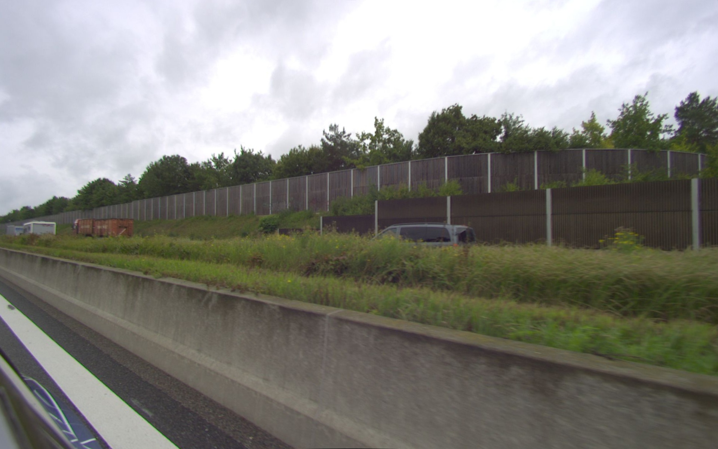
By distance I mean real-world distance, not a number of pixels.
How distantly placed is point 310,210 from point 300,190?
136 inches

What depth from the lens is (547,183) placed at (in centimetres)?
3231

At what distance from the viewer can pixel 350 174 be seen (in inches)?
1755

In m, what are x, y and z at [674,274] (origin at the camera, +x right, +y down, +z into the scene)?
(2.30, 0.36, 2.67)

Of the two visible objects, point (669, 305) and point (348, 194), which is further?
point (348, 194)

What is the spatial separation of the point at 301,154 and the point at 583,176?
34659mm

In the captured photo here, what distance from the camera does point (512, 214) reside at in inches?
855

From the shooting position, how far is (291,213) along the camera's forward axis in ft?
165

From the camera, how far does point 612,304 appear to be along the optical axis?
2832 millimetres

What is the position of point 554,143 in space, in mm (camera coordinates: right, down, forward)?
(18003, -6987, 33440)

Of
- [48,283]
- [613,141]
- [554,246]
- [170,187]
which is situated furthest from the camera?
[170,187]

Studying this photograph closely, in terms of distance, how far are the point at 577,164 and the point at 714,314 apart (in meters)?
36.0

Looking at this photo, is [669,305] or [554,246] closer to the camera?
[669,305]

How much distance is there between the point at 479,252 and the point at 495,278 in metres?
1.09

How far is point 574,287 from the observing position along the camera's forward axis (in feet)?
9.94

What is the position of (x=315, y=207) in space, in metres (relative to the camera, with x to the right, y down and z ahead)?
(-4.94, -1.99, 48.38)

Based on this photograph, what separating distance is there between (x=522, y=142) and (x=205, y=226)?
49014 mm

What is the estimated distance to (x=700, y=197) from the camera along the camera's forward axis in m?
16.5

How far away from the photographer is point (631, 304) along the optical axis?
277 cm

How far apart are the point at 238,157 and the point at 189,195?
572 inches

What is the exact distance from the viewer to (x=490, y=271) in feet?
12.0

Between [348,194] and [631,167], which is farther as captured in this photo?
[348,194]

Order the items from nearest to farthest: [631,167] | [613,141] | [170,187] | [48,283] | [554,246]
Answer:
[554,246]
[48,283]
[631,167]
[613,141]
[170,187]
